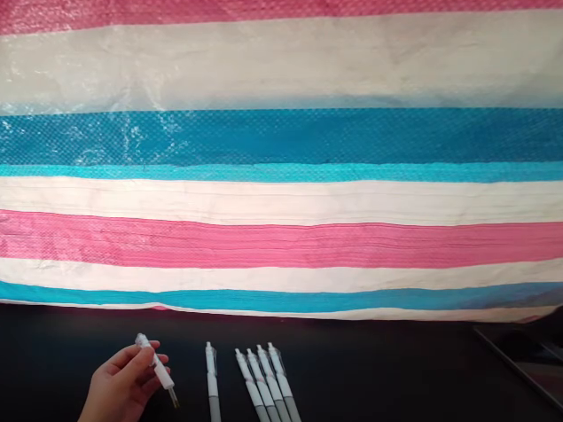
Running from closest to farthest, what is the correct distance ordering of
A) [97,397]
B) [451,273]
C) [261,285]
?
[97,397], [261,285], [451,273]

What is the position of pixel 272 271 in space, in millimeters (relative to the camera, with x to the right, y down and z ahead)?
(-7, 89, 322)

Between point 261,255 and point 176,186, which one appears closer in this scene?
point 176,186

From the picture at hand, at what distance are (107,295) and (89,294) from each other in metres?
0.025

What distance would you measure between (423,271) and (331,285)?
9.9 centimetres

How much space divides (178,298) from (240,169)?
0.228 meters

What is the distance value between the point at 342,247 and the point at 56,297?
0.366 m

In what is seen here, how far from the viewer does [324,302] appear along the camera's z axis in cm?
40.0

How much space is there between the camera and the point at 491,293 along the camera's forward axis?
0.477 meters

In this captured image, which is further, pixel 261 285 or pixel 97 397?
pixel 261 285

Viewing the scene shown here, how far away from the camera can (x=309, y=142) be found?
0.778 feet

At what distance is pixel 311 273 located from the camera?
0.339 metres

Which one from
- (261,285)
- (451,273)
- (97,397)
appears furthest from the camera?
(451,273)

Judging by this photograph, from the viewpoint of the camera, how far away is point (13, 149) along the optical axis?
0.612 ft

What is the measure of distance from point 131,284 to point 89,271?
0.053 metres

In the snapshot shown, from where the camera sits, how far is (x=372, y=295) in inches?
16.18

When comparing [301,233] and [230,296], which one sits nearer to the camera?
[301,233]

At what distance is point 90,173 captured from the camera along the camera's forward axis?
0.215 m

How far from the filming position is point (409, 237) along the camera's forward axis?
13.41 inches

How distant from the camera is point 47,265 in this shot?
0.245 m

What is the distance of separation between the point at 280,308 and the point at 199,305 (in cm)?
11.3

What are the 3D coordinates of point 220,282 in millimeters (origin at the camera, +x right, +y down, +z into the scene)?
(-66, 111, 319)

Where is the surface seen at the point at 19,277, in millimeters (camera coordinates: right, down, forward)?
(-305, 99, 242)
